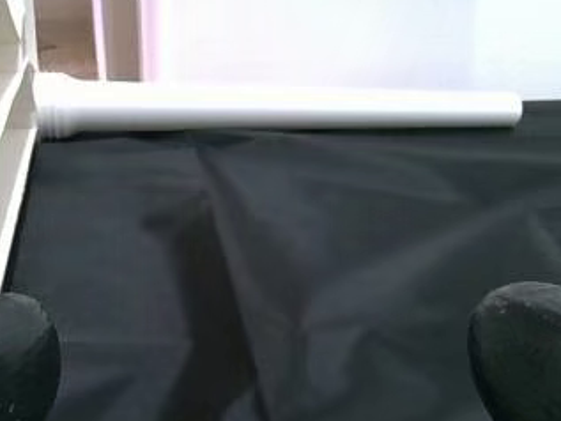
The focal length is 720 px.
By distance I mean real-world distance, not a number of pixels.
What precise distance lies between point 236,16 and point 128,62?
10.9 cm

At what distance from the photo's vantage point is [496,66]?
0.730m

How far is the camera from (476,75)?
0.730 m

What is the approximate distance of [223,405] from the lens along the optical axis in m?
0.289

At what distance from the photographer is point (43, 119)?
19.48 inches

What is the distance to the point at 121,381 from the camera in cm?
29.7

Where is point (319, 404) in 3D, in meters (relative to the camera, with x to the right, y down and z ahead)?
(0.016, 0.081, 0.295)

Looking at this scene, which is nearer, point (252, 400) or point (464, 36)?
point (252, 400)

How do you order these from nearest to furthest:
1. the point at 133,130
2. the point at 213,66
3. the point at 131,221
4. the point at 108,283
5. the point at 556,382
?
1. the point at 556,382
2. the point at 108,283
3. the point at 131,221
4. the point at 133,130
5. the point at 213,66

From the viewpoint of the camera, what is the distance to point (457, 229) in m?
0.458

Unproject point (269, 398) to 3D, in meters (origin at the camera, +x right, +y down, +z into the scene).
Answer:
(-0.004, 0.079, 0.295)

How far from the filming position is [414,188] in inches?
20.03

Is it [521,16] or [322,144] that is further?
[521,16]

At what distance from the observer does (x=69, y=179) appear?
1.599ft

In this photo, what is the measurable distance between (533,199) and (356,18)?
270 mm

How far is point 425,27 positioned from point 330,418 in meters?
0.506

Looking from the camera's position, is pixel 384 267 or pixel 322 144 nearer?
pixel 384 267

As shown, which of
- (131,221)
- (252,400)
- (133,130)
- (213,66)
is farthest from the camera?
(213,66)

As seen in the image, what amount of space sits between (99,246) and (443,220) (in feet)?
0.704

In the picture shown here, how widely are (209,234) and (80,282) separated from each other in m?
0.087

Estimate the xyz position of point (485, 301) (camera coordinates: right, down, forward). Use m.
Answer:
(0.028, 0.013, 0.100)

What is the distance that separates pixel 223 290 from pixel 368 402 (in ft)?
0.338

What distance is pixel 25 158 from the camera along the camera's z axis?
42.6 centimetres
